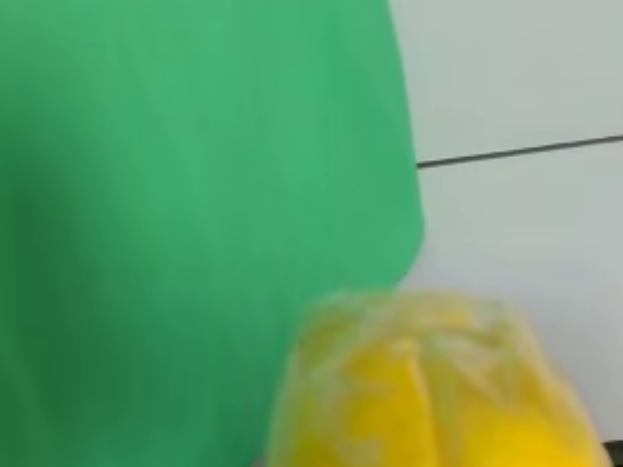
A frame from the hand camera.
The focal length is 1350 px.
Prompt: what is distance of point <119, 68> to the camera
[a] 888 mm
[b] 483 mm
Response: [b] 483 mm

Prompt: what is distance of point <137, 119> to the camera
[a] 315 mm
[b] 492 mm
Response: [b] 492 mm

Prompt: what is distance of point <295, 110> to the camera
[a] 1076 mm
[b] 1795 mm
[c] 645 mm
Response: [c] 645 mm

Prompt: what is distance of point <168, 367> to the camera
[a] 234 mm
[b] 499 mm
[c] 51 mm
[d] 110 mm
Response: [b] 499 mm

